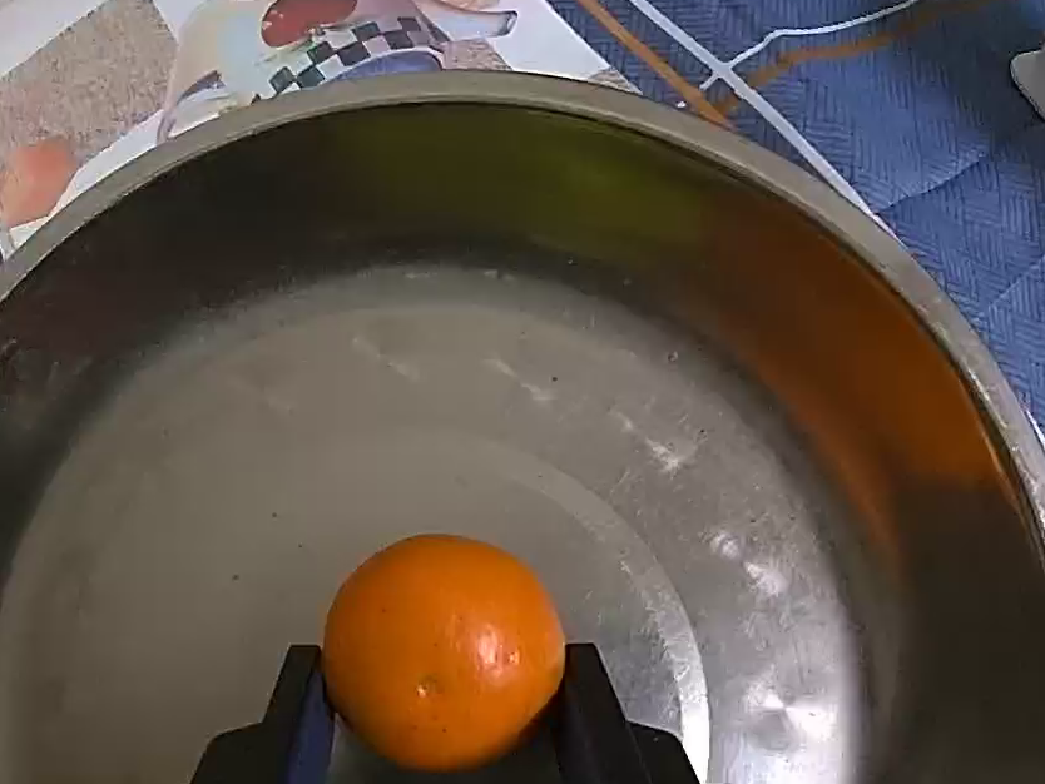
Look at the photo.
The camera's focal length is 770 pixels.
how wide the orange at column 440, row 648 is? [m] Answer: Around 0.034 m
